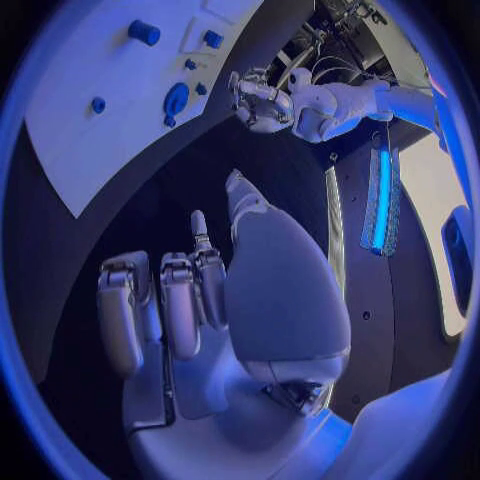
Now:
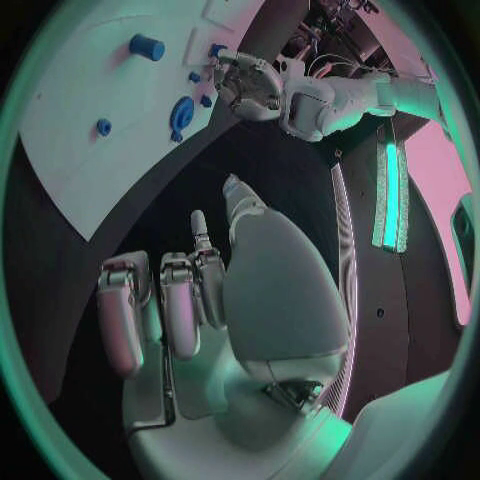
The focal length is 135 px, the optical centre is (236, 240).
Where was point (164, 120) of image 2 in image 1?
[158, 104]
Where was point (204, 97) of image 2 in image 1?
[199, 85]
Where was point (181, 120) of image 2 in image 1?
[175, 105]
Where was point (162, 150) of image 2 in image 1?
[155, 133]
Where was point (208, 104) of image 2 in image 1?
[203, 92]
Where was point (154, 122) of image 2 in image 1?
[148, 105]
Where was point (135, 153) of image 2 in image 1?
[128, 133]
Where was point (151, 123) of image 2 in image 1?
[145, 105]
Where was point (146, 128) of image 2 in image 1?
[140, 110]
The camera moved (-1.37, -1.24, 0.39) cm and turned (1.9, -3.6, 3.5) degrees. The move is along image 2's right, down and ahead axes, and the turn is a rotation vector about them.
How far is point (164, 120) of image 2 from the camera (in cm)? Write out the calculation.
Match in image 1: (158, 104)
Lens distortion: too large to triangulate
Depth by eye: about 18.6 cm
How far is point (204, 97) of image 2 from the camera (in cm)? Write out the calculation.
Match in image 1: (199, 85)
Lens distortion: too large to triangulate
Depth by eye: about 23.8 cm
